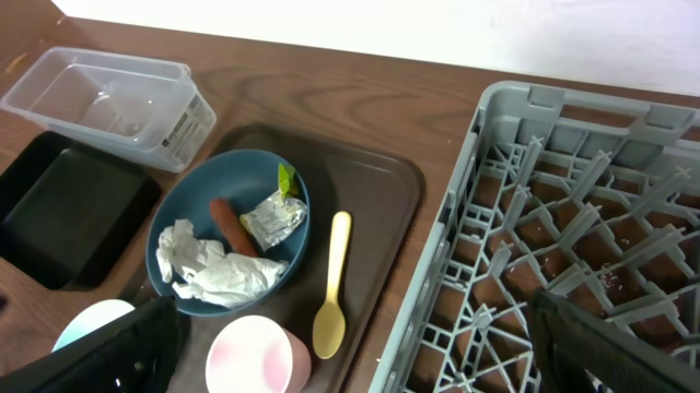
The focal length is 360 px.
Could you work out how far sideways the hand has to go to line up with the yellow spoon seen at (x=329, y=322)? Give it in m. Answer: 0.019 to the left
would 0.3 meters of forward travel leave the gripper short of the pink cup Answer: no
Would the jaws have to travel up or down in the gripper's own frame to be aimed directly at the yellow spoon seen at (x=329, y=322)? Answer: down
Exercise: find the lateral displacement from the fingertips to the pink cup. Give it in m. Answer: 0.074 to the left
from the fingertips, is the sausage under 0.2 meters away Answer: no
